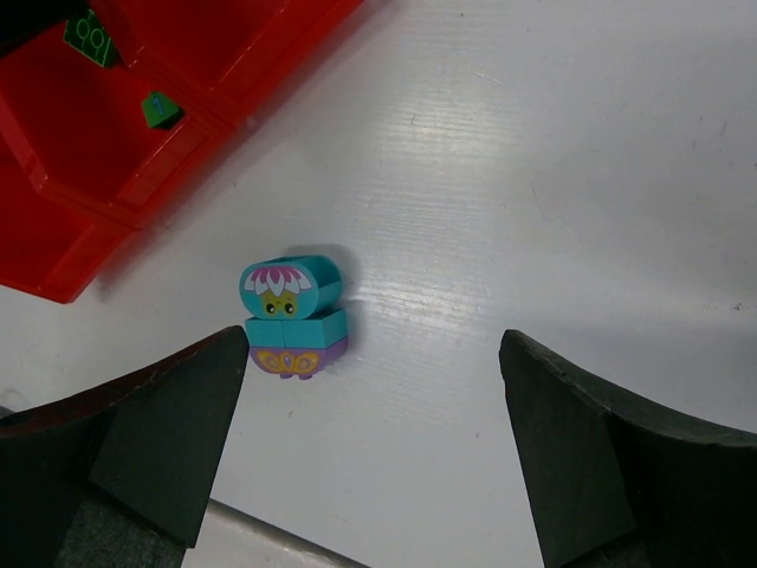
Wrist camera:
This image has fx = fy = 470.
Q1. Quick one: lateral offset from the jaws to the green lego at (85, 34) (inches)? No need to be exact. Use a full sentence.
A1. The lateral move that lines the hand up with the green lego at (85, 34) is 9 inches left.

Q2. Find the distance between the green lego at (85, 34) and the camera. (Unit: inches) No need to be exact. Use a full sentence.
A2. The distance from the camera to the green lego at (85, 34) is 13 inches.

